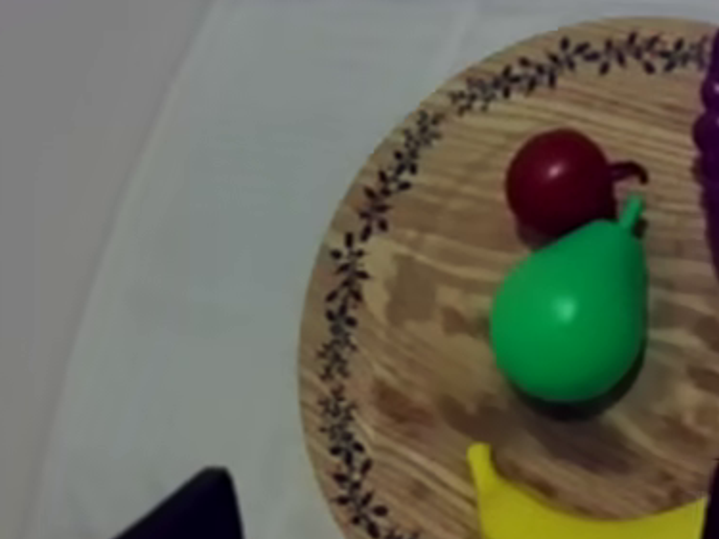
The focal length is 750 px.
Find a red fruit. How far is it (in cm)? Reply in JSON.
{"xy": [562, 175], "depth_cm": 32.6}
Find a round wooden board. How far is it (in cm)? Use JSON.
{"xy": [405, 394], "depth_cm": 38.0}
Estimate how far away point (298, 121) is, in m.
0.465
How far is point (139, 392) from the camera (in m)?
0.463
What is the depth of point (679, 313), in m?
0.336
